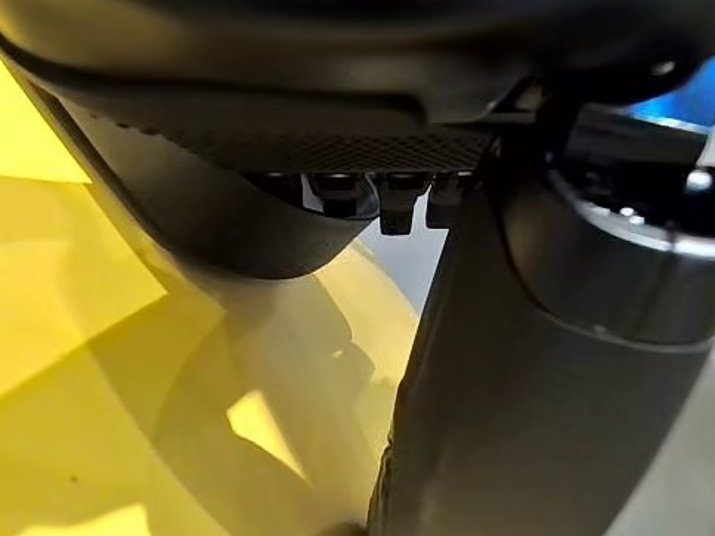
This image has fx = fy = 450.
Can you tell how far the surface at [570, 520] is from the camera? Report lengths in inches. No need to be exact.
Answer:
It's about 3 inches away.
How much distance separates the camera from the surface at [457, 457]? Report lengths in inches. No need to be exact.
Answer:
I'd say 3 inches.
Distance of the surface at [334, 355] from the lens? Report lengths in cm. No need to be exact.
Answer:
Maybe 18 centimetres.
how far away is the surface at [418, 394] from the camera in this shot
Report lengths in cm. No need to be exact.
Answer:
The camera is 8 centimetres from the surface at [418, 394].
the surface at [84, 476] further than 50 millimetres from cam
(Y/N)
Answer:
Y.
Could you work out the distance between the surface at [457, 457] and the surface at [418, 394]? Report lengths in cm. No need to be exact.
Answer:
About 1 centimetre apart.
